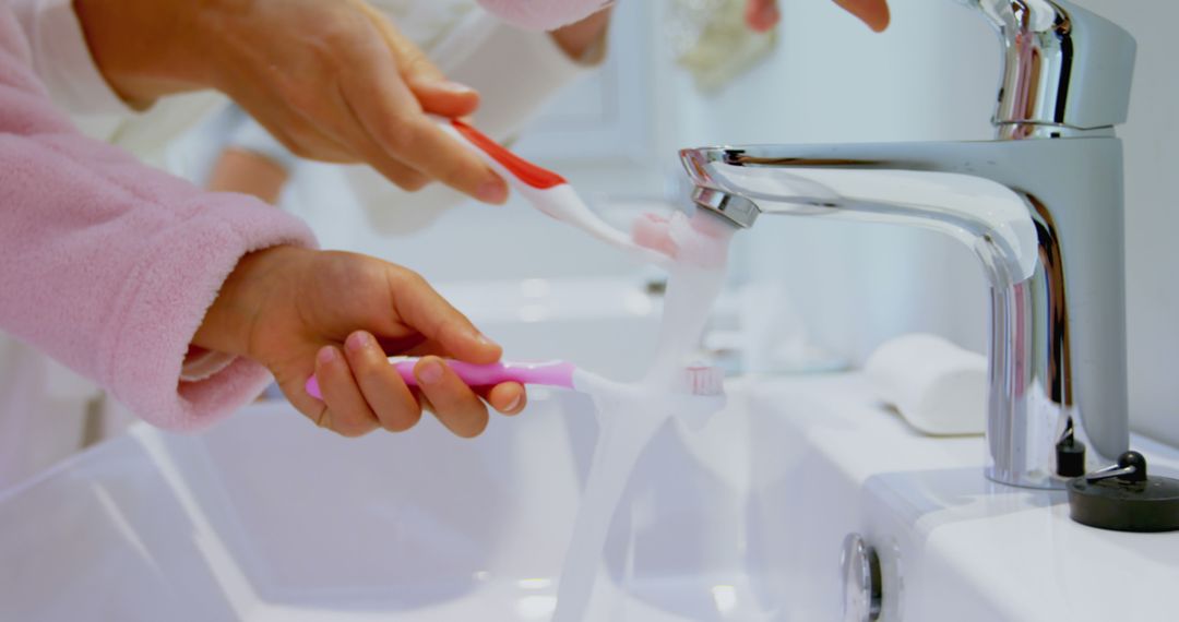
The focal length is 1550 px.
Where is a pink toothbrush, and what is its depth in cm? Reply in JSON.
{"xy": [574, 379], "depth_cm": 56.5}
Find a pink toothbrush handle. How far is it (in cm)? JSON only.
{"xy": [484, 372], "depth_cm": 57.1}
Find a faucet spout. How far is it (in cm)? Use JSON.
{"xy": [1016, 253], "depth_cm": 53.9}
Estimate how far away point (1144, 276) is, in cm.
58.6
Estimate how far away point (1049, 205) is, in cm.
52.9
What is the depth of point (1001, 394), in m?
0.554
